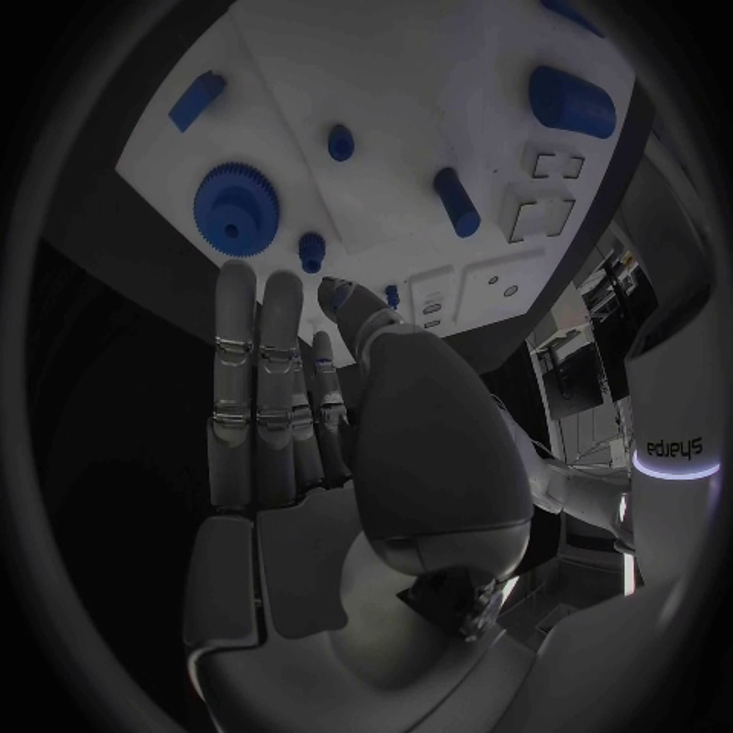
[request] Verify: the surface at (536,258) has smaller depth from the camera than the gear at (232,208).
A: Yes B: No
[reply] B
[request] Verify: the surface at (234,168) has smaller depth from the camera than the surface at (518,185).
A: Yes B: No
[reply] A
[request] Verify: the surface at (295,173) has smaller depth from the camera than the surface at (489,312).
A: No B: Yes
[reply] B
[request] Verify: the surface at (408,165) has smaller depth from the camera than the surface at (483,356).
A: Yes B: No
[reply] A
